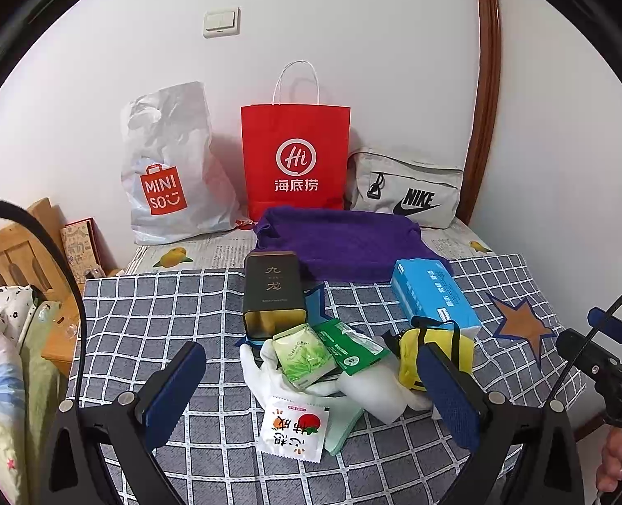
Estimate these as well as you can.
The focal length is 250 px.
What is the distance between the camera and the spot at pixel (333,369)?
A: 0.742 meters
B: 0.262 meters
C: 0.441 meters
B
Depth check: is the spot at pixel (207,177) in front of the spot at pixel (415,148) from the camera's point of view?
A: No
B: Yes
B
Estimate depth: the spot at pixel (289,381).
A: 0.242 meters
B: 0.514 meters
A
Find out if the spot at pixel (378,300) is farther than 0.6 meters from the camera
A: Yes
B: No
B
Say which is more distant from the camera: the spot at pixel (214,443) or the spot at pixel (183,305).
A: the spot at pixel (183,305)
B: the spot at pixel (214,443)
A
